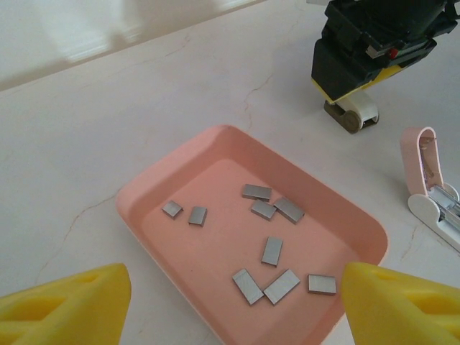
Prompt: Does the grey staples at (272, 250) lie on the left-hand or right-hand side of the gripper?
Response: Right, I think.

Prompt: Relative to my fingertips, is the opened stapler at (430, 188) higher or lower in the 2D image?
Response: In the 2D image, the opened stapler at (430, 188) appears higher than the fingertips.

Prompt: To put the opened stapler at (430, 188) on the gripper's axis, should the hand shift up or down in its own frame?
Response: Move down.

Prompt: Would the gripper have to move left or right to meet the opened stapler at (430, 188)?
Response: Right, as far as I can tell.

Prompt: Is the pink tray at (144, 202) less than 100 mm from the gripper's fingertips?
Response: no

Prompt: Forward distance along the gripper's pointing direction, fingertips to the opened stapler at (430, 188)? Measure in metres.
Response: About 0.137 m.

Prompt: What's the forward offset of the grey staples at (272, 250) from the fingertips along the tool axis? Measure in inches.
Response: The grey staples at (272, 250): 4.3 in.

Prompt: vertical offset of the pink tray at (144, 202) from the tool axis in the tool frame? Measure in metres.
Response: The gripper's vertical error to the pink tray at (144, 202), expressed in its own frame, is 0.063 m down.

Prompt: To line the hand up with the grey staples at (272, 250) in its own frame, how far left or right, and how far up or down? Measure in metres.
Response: It's 0.032 m to the right and 0.085 m down.

